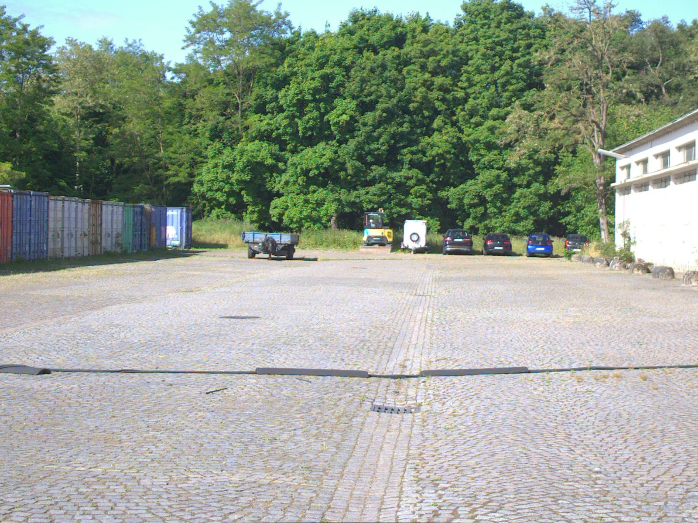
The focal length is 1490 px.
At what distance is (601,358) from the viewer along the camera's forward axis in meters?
18.1

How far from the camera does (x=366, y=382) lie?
51.5ft

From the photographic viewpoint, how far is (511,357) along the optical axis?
18471mm

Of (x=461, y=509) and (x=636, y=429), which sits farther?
(x=636, y=429)

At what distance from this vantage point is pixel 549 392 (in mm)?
14641

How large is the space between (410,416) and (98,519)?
20.1 ft

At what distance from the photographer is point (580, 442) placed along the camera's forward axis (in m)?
11.2

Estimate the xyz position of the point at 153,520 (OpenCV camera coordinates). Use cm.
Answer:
(-104, 137, 793)

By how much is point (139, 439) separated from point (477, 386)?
523 cm

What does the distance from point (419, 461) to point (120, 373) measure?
592cm

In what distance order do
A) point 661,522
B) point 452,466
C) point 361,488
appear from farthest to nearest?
point 452,466, point 361,488, point 661,522

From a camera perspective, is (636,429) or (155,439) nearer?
(155,439)

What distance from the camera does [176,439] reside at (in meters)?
11.1

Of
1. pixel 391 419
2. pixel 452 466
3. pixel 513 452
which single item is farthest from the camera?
pixel 391 419

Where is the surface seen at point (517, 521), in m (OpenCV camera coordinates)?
(0.91, 1.39, 8.08)

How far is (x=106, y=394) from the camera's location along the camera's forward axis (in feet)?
45.2

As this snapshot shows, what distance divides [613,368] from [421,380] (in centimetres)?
237

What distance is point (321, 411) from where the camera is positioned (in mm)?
13054

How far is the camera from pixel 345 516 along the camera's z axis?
8295 millimetres

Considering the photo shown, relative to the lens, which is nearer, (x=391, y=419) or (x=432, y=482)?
(x=432, y=482)

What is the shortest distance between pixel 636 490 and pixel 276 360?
28.8 ft

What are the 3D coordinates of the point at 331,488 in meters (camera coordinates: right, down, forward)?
(-0.11, 1.38, 9.11)

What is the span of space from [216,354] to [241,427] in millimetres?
6387
